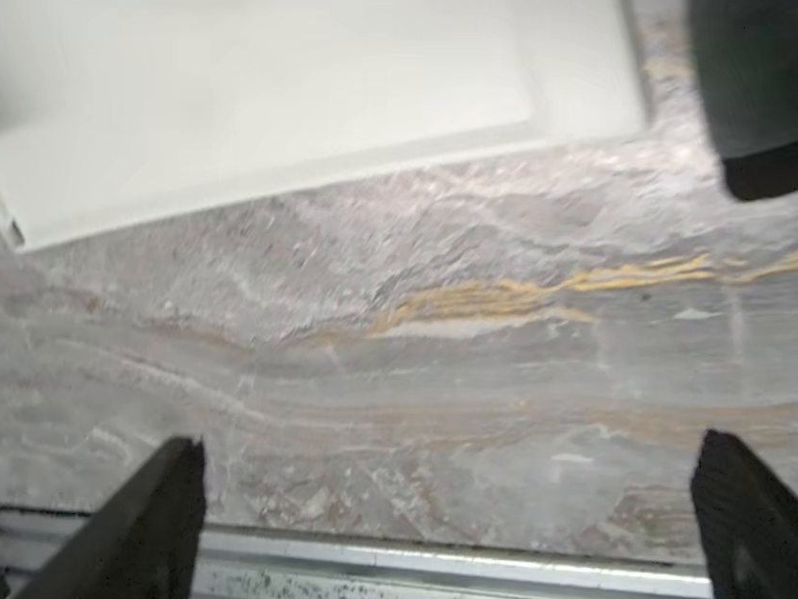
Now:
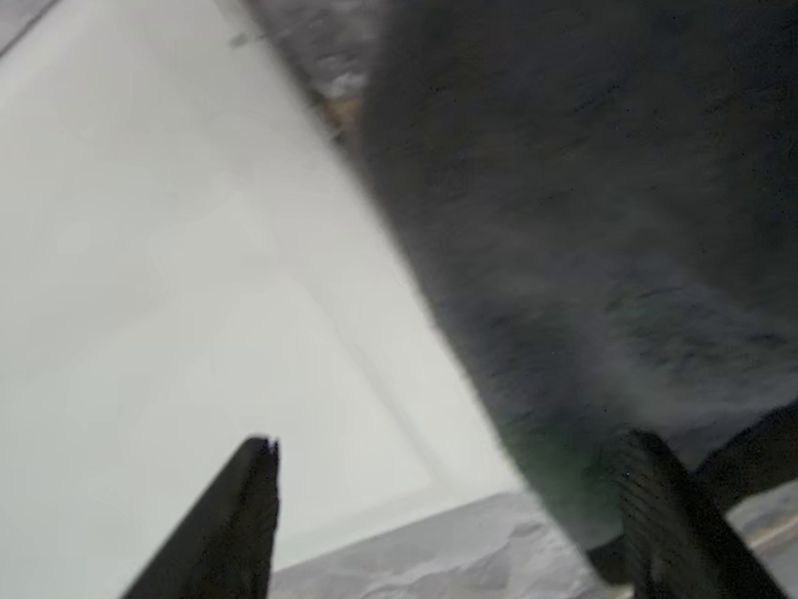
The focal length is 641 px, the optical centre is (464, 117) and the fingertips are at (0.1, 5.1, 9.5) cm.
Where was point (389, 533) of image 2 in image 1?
[476, 159]
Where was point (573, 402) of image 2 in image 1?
[794, 4]
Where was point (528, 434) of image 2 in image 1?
[736, 21]
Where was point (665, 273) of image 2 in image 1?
out of view
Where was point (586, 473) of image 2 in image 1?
[781, 75]
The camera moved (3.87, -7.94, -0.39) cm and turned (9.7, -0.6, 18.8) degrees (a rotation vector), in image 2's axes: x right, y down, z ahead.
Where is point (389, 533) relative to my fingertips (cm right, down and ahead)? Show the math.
Same point in image 1: (476, 159)
Lens distortion: small, but non-square pixels can throw off triangulation
Depth ≈ 18.6 cm
Right of the camera ≈ -2.2 cm
Down from the camera ≈ 11.3 cm
Offset = (right, down, depth) - fingertips = (-2.2, 11.3, 18.6) - (0.1, 5.1, 9.5) = (-2.3, 6.2, 9.1) cm
Would closing now pinch that exact spot? no
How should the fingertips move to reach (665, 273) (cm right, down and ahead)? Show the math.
Same point in image 1: out of view, so can't triangulate
Depth ≈ 13.2 cm
Right of the camera ≈ 4.1 cm
Down from the camera ≈ 3.0 cm
Offset = (right, down, depth) - fingertips = (4.1, 3.0, 13.2) - (0.1, 5.1, 9.5) = (4.0, -2.1, 3.7) cm
Would closing now pinch that exact spot? no
